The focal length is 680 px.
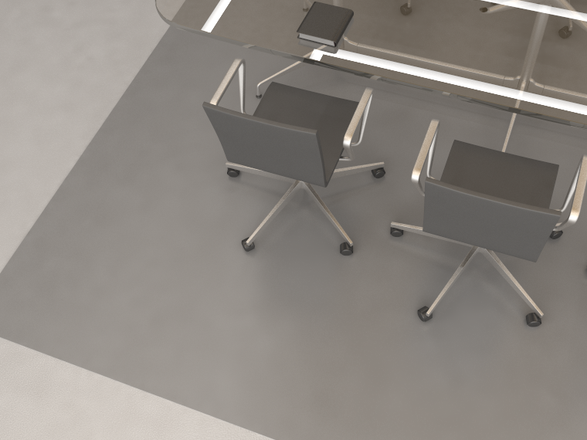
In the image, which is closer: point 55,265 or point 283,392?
point 283,392

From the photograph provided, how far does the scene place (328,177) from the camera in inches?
104

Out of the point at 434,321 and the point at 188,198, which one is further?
the point at 188,198

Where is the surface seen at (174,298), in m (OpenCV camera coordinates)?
(-0.50, 0.33, 2.89)

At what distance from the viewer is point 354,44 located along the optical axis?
8.52ft

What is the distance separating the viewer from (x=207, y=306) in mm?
2857

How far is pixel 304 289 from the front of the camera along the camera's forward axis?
2858 millimetres

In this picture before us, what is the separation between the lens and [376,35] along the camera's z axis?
2610 mm

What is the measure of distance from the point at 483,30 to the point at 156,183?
62.9 inches

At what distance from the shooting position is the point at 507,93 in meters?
2.40

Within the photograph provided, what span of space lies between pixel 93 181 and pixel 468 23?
1.82 meters

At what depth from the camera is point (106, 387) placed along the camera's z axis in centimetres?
271

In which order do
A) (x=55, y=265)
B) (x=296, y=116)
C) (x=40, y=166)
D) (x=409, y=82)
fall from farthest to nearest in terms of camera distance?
1. (x=40, y=166)
2. (x=55, y=265)
3. (x=296, y=116)
4. (x=409, y=82)

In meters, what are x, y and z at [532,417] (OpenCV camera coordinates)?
(0.89, 0.73, 2.48)

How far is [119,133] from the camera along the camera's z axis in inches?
135

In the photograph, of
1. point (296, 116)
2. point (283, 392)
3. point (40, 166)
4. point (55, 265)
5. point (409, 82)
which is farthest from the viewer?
point (40, 166)

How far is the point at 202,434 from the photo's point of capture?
2571 mm

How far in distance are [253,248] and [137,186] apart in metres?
0.67

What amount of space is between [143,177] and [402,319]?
139cm

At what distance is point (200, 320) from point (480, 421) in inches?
46.3

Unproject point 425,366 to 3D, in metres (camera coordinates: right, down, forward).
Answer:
(0.52, 0.57, 2.63)

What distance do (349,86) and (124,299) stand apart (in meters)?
1.52
